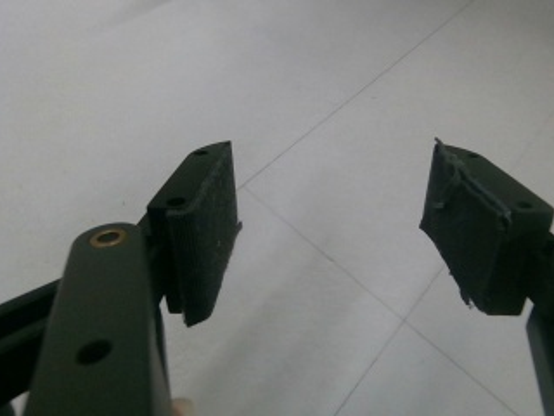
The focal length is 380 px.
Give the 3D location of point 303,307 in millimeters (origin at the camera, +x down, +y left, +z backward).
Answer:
(40, -11, -150)

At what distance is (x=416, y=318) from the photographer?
14.8 cm

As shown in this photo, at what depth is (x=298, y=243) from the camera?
16.4 cm

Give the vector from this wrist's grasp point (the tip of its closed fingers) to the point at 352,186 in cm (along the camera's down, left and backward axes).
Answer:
(-0.6, -2.3, -7.3)

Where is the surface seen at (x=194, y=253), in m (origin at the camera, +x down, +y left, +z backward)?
(0.009, 0.017, -0.079)

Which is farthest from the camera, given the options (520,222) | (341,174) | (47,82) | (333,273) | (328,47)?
(328,47)

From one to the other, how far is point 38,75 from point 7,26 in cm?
5.0

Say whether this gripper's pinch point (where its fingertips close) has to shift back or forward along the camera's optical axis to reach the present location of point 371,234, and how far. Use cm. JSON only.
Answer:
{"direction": "forward", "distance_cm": 6.0}

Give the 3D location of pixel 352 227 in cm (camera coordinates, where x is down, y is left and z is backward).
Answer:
(0.9, -3.4, -16.9)

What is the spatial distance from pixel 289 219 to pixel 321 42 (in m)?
0.131

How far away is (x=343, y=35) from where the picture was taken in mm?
242

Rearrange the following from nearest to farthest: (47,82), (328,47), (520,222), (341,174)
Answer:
(520,222) → (341,174) → (47,82) → (328,47)

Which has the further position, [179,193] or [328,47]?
[328,47]

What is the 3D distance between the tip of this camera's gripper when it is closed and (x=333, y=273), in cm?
6.0

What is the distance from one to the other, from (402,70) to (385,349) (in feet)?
0.547

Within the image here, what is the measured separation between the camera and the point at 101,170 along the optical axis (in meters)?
0.183

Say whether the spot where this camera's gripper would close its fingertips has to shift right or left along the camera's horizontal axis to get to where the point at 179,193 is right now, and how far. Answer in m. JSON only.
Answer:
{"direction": "left", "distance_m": 0.034}

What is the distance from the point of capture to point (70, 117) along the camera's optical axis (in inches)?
7.87

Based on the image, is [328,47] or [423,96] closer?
[423,96]

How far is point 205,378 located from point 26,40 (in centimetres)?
22.0

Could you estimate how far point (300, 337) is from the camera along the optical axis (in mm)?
144

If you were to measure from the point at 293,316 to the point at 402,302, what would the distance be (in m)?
0.045

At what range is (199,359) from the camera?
139mm

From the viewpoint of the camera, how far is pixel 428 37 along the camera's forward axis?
24.4cm

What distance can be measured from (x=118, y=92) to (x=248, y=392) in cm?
16.7

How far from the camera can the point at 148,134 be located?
0.640ft
